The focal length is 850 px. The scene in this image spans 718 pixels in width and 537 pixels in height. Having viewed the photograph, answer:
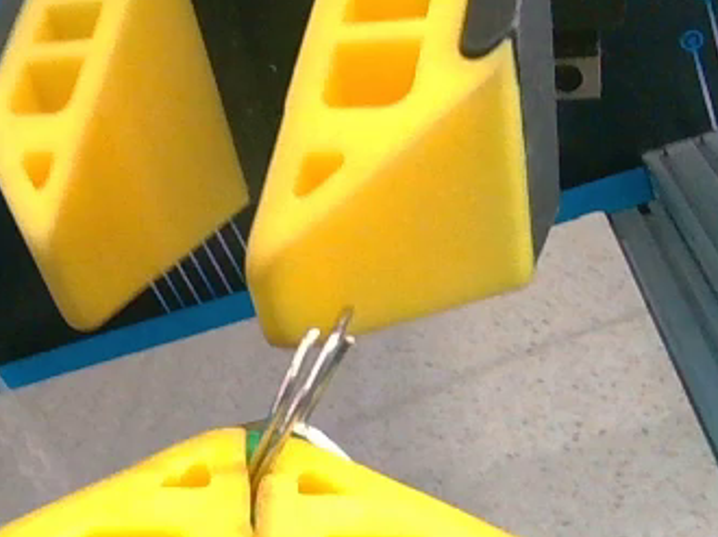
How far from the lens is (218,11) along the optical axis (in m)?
0.141

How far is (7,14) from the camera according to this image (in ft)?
0.385

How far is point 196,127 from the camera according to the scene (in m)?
0.134

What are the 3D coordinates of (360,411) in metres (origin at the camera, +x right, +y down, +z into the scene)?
(-0.001, 0.103, 0.637)

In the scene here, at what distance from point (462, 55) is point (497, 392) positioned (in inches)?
20.64

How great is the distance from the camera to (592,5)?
5.69 inches

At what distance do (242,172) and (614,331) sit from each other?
19.53 inches

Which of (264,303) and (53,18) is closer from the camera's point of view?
(264,303)

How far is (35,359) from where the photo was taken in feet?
3.004

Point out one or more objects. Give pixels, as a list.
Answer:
- keyring (303,385)

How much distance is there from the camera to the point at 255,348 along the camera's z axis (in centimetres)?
75.2

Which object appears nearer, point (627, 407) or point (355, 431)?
point (627, 407)

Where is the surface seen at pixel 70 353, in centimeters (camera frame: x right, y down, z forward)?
(-31.5, 9.3, 90.7)

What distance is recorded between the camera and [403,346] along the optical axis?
2.225 ft

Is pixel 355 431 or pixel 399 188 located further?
pixel 355 431

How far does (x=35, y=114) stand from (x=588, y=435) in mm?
484

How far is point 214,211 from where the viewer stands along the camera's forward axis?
0.141 m

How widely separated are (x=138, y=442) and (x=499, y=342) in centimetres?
30.6
